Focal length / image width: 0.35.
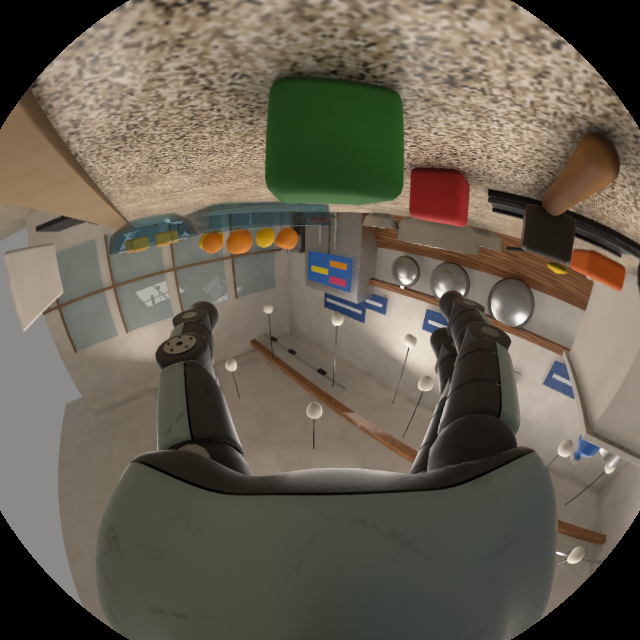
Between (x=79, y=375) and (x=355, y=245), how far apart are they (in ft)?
18.23

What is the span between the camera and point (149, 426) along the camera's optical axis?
2834 millimetres

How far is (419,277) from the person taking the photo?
2.98 metres

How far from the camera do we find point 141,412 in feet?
10.03

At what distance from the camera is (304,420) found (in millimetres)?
3426

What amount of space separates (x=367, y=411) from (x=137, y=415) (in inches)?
169.67

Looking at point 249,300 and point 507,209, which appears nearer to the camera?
point 507,209

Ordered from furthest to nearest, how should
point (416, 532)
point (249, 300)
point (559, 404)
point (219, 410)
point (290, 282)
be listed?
point (290, 282)
point (249, 300)
point (559, 404)
point (219, 410)
point (416, 532)

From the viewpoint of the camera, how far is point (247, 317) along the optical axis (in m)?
4.92

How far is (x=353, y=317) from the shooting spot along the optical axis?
4.25 meters

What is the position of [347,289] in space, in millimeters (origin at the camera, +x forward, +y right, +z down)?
(3512, 435, -482)

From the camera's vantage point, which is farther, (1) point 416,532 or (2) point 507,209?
(2) point 507,209

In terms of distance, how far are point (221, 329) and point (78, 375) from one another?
336.0cm

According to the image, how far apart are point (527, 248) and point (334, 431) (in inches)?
141.01

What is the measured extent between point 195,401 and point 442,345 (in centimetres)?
14.1

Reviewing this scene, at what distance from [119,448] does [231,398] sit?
2.41m

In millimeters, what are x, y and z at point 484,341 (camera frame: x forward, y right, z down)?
(73, 66, 9)

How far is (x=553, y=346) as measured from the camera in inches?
65.61

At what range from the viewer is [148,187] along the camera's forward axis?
0.682 feet

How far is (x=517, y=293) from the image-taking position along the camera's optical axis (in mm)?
1916

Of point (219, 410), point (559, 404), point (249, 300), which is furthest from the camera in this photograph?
point (249, 300)

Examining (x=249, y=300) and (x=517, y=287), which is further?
(x=249, y=300)

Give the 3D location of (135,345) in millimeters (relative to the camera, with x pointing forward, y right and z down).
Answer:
(3216, -3478, 481)
